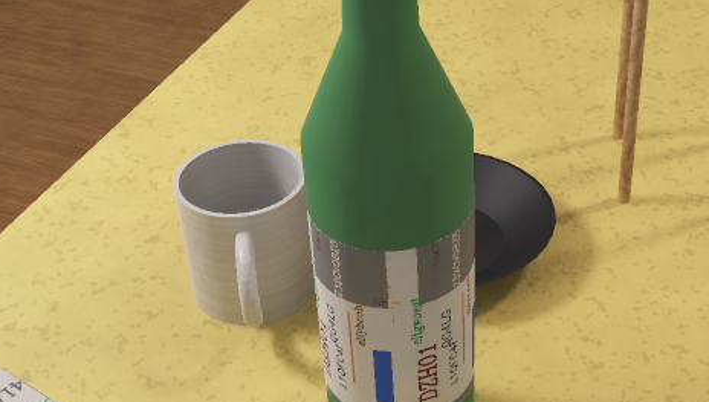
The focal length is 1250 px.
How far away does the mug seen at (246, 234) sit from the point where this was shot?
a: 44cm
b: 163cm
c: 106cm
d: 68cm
d

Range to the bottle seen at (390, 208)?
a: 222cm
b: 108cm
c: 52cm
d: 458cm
c

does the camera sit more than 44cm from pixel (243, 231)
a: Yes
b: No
a

